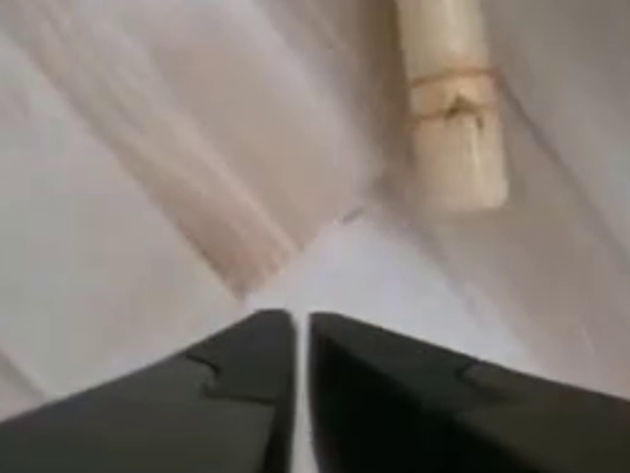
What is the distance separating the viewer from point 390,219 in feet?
0.602

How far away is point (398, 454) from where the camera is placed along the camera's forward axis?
66 millimetres

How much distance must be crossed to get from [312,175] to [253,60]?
2.8 cm

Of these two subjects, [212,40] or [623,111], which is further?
[623,111]

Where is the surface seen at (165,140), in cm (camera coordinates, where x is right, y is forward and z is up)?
(-3.1, 16.3, 2.0)

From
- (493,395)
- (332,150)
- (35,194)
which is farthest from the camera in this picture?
(332,150)

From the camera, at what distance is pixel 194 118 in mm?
165

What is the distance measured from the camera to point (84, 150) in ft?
0.518

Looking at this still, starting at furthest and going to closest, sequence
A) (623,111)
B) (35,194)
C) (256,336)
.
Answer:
1. (623,111)
2. (35,194)
3. (256,336)

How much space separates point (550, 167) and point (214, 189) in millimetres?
82

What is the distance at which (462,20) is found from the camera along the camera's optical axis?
158 mm

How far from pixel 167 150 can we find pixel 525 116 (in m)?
0.085

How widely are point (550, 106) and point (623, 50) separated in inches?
0.94

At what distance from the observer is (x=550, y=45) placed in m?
0.191

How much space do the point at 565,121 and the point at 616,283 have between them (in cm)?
4.3

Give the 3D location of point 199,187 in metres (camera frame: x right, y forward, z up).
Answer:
(-0.025, 0.167, 0.010)

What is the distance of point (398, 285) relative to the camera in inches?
7.34

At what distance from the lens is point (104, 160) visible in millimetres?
160

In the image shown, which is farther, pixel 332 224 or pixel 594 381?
pixel 594 381

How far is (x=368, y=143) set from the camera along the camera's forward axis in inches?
7.05

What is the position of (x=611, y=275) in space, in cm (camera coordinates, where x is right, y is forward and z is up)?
(7.2, 20.6, -0.9)

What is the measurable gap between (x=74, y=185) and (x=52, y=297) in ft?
0.078
